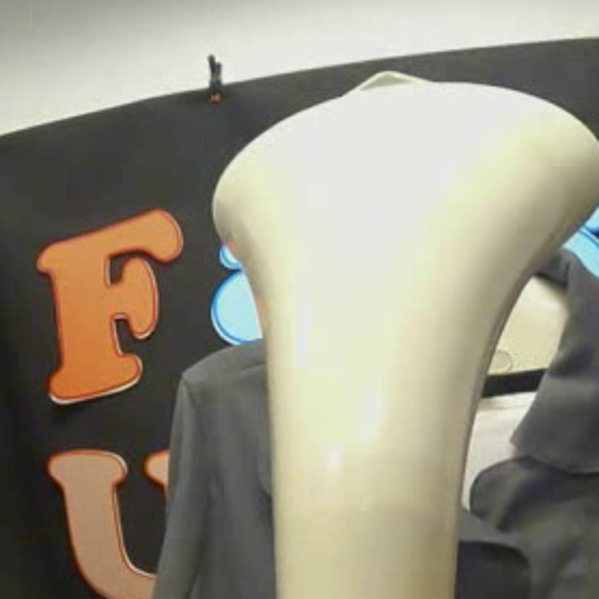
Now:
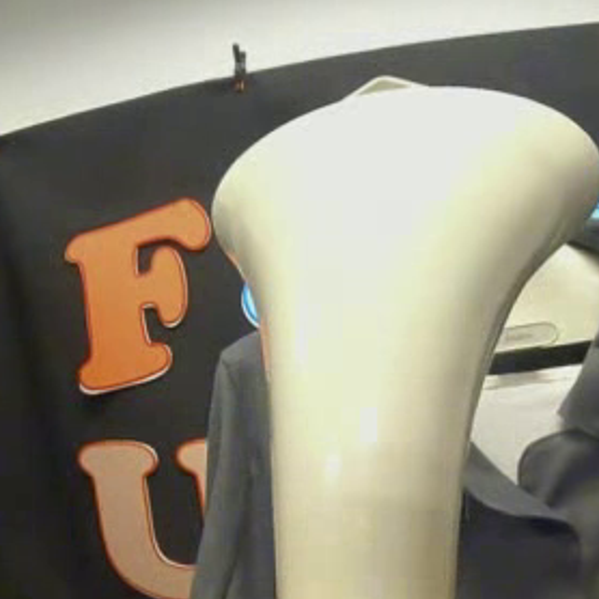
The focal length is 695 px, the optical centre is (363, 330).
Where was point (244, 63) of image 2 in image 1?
[220, 75]
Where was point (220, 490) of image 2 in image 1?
[181, 505]
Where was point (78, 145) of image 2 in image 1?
[53, 153]
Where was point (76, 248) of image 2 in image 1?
[48, 257]
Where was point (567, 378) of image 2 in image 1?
[521, 405]
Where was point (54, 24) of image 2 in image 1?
[34, 29]
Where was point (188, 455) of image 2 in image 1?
[155, 466]
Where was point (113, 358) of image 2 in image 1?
[83, 368]
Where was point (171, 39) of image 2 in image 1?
[150, 48]
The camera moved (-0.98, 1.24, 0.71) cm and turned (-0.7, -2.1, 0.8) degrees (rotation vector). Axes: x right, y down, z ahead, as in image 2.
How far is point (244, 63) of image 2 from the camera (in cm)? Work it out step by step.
Match in image 1: (220, 75)
Lens distortion: too large to triangulate
Depth ≈ 112.7 cm
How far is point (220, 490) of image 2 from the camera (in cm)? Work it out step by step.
Match in image 1: (181, 505)
Lens distortion: too large to triangulate
Depth ≈ 40.3 cm
